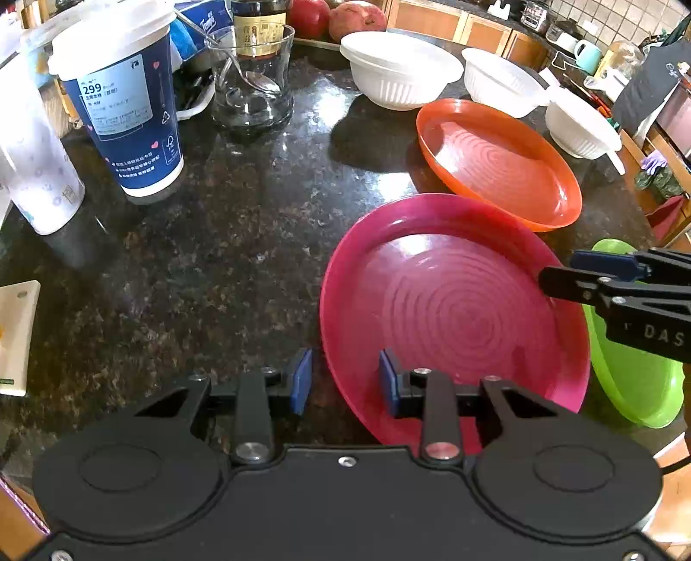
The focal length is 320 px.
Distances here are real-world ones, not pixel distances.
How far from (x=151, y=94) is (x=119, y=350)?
0.538 feet

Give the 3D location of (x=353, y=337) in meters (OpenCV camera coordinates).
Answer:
(0.003, 0.031, 0.179)

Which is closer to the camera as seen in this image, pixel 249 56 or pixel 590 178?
pixel 249 56

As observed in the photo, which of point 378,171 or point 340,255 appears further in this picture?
point 378,171

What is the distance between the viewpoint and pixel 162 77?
15.3cm

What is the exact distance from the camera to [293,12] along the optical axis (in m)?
0.329

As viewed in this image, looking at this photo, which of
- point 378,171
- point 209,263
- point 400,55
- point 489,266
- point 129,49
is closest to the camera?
point 129,49

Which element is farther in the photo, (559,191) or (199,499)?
(559,191)

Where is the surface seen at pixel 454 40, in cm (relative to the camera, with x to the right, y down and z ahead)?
(84.0, -191.4, 191.4)

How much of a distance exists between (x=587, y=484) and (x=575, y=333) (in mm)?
188

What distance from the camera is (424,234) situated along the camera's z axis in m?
0.222

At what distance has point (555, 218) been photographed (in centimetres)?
26.1

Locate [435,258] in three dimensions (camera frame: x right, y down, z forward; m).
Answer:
(0.060, -0.017, 0.215)

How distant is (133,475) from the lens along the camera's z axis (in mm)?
44

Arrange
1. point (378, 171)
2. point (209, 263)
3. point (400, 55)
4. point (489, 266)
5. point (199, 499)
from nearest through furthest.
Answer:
point (199, 499) < point (209, 263) < point (489, 266) < point (378, 171) < point (400, 55)

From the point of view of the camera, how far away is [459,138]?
0.296 metres

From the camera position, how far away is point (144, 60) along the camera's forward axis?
0.129m

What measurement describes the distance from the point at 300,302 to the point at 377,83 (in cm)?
22.3

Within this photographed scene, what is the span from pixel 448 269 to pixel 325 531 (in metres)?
0.194

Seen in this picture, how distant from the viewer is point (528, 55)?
187.8cm

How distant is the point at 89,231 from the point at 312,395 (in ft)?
0.711

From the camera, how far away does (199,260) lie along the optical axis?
0.648 ft

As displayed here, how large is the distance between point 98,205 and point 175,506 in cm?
26.9
